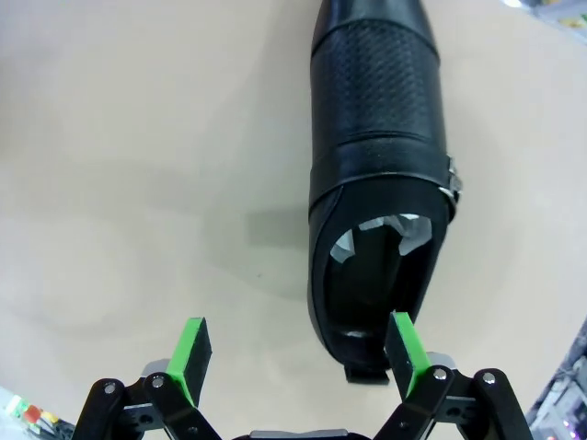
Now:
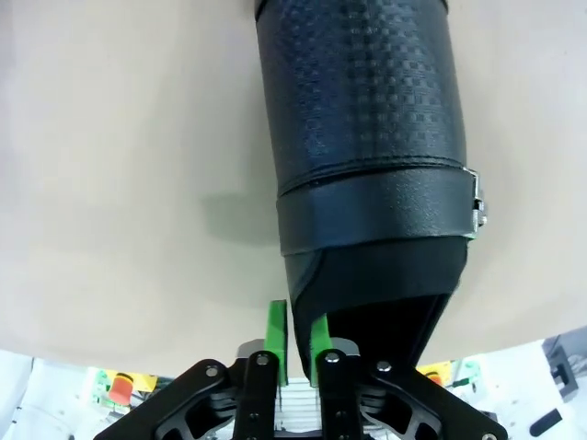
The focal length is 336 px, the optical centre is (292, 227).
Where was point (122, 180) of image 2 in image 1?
[17, 314]
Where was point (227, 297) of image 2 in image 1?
[64, 382]
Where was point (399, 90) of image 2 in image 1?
moved
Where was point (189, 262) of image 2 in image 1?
[46, 359]
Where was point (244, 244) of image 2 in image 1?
[66, 361]
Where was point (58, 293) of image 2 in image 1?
out of view
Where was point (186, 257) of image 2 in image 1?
[44, 356]
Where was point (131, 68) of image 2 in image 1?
[16, 272]
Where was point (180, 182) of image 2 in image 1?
[38, 325]
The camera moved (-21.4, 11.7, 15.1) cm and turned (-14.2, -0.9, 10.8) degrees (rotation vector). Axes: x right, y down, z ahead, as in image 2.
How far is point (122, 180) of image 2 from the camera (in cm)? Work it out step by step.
Same point in image 1: (17, 314)
Lens distortion: too large to triangulate
Estimated depth ~ 18.1 cm
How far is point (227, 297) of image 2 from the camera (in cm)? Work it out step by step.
Same point in image 1: (64, 382)
Lens distortion: too large to triangulate
Estimated depth ~ 23.6 cm
